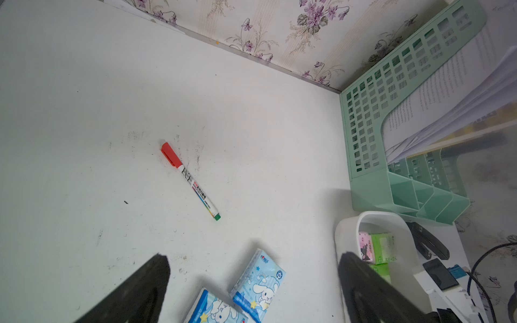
Tell me the along-axis distance from the gripper's tips to the marker seen at (167,150).

7.9 inches

If the end effector travels 4 inches straight along where it's pointed, does it stop short of the green packet seen at (383,240)? Answer yes or no.

yes

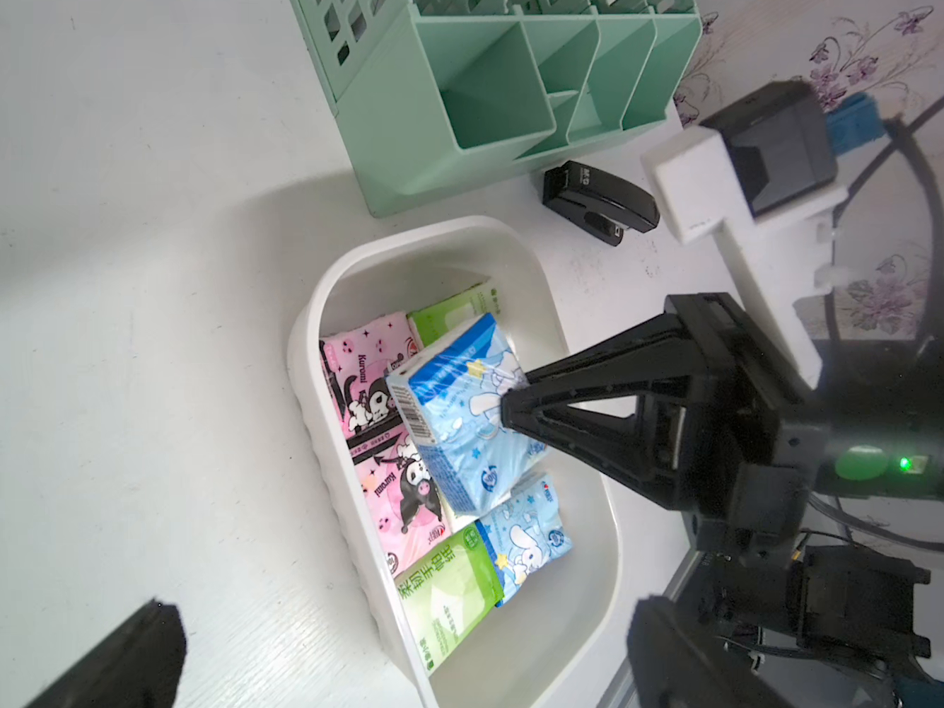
Tell me the along-axis distance from the gripper's tips to the green tissue packet seen at (448,589).

4.8 inches

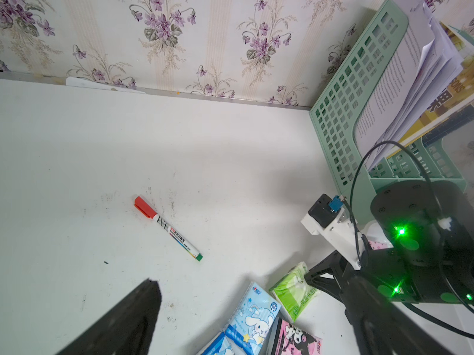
Tell me the along-axis distance from the gripper's tips to the marker pen seen at (141,205).

8.2 inches

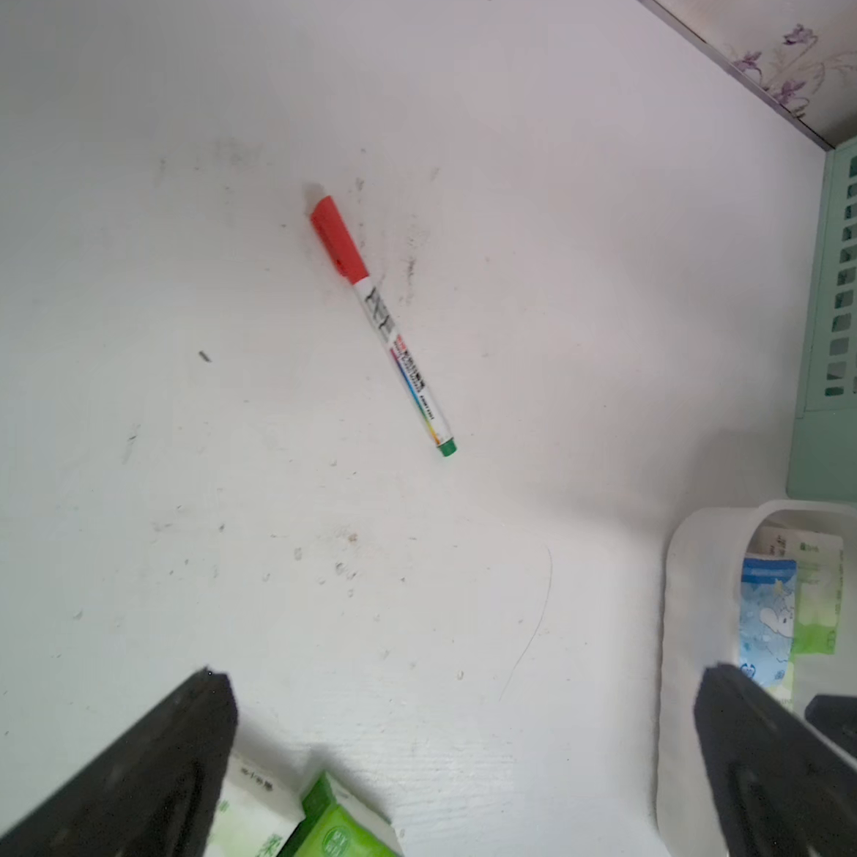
Tell me the along-axis distance from the gripper's tips to the red-capped marker pen seen at (328,223).

8.1 inches

